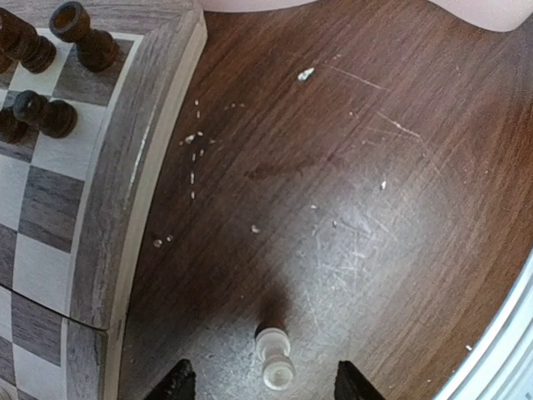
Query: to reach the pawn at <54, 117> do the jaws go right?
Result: no
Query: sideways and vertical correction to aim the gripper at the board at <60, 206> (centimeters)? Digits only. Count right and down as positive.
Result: (-8.2, -5.1)
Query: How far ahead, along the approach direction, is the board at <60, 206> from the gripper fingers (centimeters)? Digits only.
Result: 3.0
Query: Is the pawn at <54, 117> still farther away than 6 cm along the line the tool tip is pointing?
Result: no
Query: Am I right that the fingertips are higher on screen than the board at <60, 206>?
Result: no
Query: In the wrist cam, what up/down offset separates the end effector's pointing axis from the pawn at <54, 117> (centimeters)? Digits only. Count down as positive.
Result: -8.6
